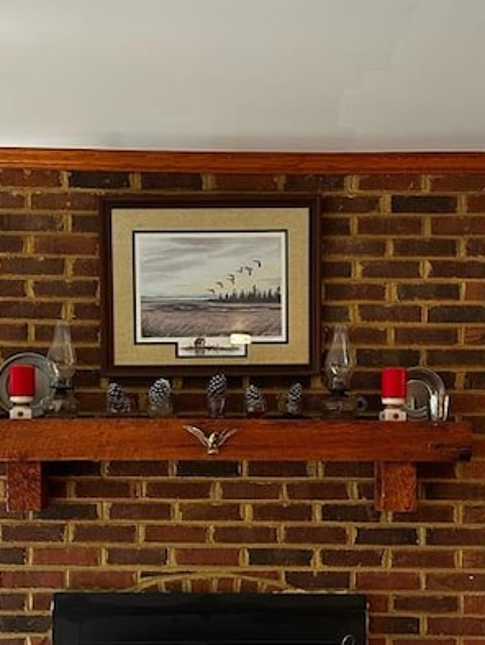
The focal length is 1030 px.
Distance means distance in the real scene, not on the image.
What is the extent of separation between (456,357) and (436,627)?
31.2 inches

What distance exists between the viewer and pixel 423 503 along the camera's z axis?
2994 mm

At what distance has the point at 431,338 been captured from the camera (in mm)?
3042

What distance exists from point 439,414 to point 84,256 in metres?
1.11

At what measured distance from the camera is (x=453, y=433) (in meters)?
2.81

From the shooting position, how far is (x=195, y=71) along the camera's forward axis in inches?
89.7

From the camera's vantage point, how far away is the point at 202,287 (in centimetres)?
299

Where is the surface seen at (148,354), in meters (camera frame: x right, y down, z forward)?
(-0.27, 0.09, 2.97)

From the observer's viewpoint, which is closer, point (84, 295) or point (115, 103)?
point (115, 103)

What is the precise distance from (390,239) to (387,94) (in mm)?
670

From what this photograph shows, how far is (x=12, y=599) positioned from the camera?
2912mm

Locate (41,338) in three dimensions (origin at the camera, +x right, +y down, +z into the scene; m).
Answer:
(-0.58, 0.05, 2.99)

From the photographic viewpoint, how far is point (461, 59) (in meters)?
2.22

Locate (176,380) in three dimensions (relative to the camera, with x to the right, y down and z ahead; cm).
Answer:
(-19, 17, 299)

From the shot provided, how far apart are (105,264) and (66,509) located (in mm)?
717

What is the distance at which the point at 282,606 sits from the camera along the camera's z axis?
2925 millimetres

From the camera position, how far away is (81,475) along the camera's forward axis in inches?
116

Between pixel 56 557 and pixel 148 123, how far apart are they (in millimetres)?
1241

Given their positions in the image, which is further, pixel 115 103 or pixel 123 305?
pixel 123 305

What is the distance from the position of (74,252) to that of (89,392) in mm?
403

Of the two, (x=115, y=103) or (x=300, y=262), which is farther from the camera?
(x=300, y=262)
